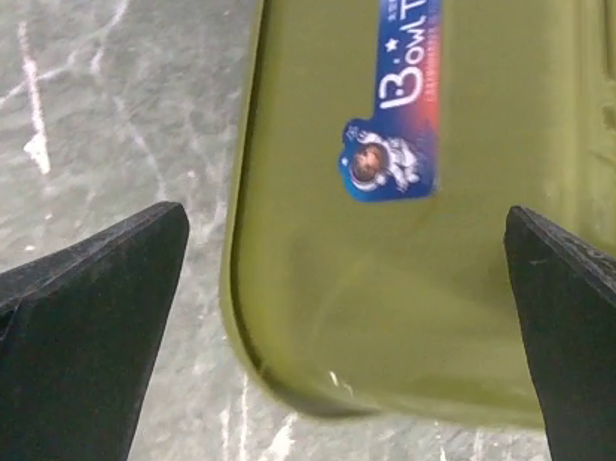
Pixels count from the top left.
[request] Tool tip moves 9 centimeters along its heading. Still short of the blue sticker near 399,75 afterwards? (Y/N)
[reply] N
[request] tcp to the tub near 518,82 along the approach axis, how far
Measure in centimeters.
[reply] The tub near 518,82: 4.9 centimeters.
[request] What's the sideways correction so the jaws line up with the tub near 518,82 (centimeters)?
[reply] Maybe 4.5 centimeters right.
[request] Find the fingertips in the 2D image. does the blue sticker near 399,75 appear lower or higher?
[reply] The blue sticker near 399,75 is higher in the 2D image.
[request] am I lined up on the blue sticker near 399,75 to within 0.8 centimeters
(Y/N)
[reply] N
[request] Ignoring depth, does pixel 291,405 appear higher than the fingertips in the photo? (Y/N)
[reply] N.
